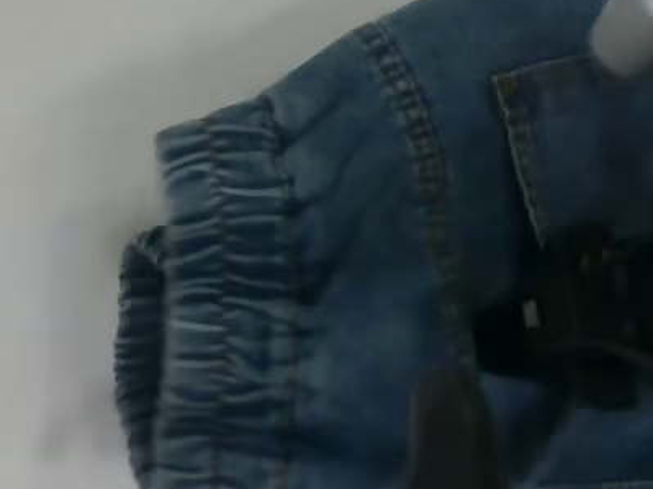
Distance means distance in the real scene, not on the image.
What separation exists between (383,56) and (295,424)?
0.134 m

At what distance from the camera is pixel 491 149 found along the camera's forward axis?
35.2 centimetres

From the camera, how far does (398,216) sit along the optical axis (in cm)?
34.9

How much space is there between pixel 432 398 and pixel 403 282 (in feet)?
0.748

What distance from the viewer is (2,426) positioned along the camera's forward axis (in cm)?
36.8

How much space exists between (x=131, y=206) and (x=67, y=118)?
0.045 meters

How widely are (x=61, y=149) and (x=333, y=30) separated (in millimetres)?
119

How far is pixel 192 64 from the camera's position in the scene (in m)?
0.399

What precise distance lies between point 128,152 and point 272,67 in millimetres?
67

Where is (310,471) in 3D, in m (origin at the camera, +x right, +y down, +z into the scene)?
(-0.005, 0.075, 0.335)

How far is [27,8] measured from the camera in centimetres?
39.9

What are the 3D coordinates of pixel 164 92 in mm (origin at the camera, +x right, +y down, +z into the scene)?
(-65, -61, 396)

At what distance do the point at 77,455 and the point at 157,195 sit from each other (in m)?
0.101

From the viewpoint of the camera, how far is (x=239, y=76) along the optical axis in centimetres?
39.9

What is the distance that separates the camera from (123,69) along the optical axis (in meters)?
0.397

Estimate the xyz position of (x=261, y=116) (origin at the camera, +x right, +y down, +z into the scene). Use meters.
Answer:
(-0.024, -0.046, 0.361)

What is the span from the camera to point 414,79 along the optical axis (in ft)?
1.169

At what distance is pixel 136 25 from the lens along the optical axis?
0.401m
